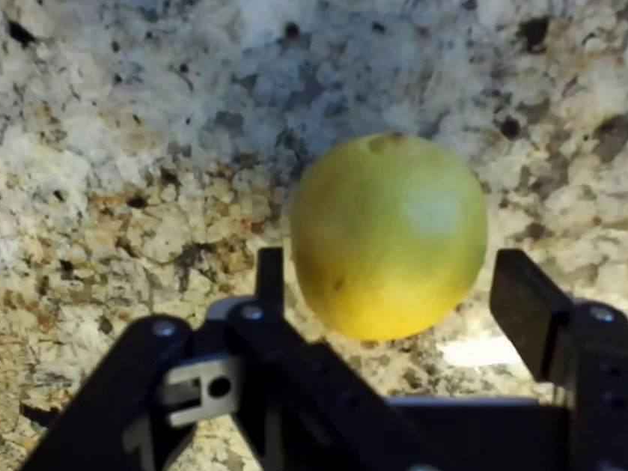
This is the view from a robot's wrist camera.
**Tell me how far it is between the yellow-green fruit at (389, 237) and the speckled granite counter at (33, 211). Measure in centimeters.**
roughly 15.3 centimeters

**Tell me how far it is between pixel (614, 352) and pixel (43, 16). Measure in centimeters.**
roughly 19.3 centimeters

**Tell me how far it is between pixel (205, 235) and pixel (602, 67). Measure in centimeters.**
roughly 14.3 centimeters

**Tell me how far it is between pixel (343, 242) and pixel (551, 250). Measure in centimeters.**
roughly 9.1 centimeters

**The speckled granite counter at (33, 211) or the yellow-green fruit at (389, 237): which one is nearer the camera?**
the yellow-green fruit

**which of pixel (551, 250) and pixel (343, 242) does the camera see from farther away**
pixel (551, 250)

